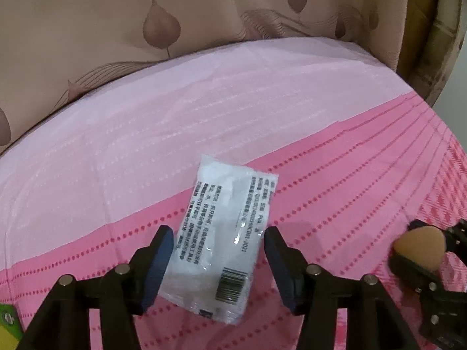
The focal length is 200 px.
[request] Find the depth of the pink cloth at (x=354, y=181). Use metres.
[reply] Roughly 0.151 metres
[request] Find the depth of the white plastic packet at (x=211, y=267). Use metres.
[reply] Roughly 0.108 metres
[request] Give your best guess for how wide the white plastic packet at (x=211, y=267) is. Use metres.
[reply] Roughly 0.050 metres
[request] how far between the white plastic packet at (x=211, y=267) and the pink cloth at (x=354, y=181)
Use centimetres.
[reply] Roughly 14.0 centimetres
